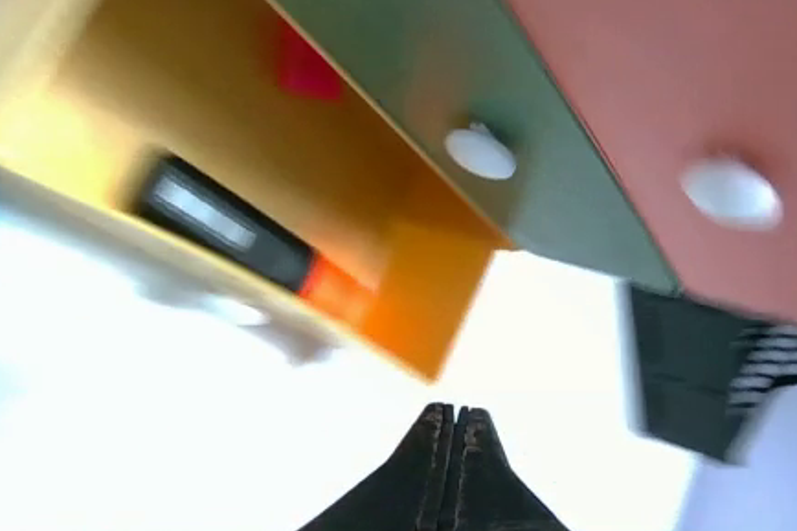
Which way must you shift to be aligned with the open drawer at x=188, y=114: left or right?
I'm going with left.

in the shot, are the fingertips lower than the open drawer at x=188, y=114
Yes.

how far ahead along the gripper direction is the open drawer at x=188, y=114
13.5 cm in the pointing direction.

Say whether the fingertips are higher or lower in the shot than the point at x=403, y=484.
In the shot, the fingertips appear higher than the point at x=403, y=484.

